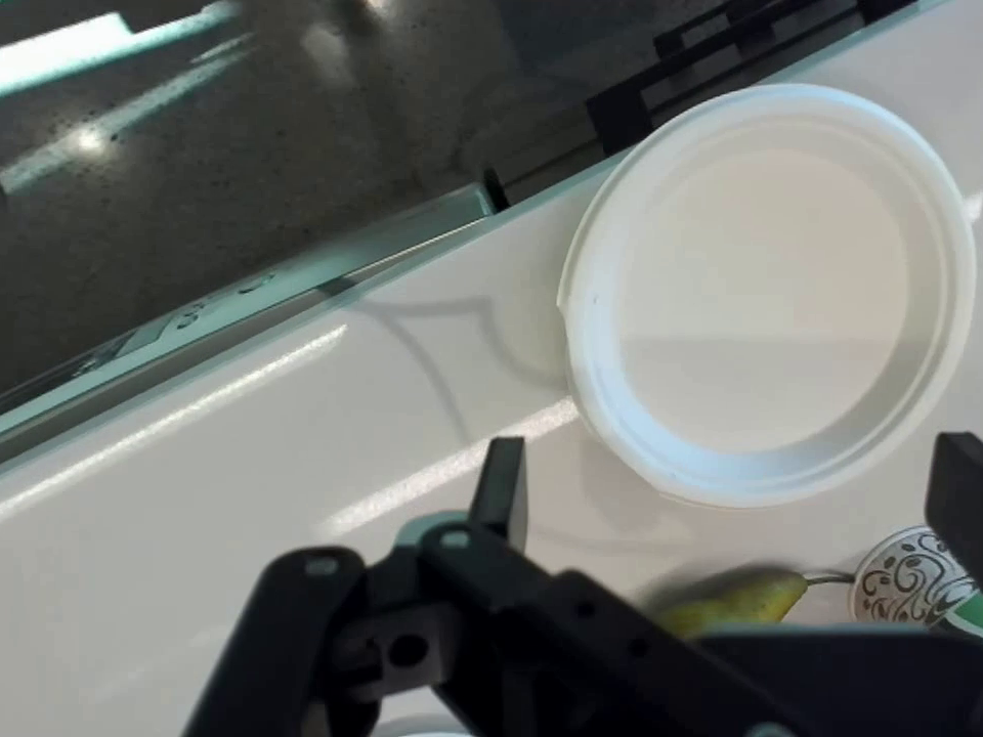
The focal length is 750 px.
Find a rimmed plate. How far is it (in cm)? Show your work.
Position in the image: (766, 308)
Opposite edges: (618, 456), (918, 134)
Size in pixels = √((918 - 618)² + (456 - 134)²) = 440 px
Physical size ≈ 21.7 cm
Distance = focal length · physical size / size in pixels = 750 · 21.7 / 440 = 37.0 cm
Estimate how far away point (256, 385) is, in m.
0.38
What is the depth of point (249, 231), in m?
1.17
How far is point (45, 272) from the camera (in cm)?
112.5
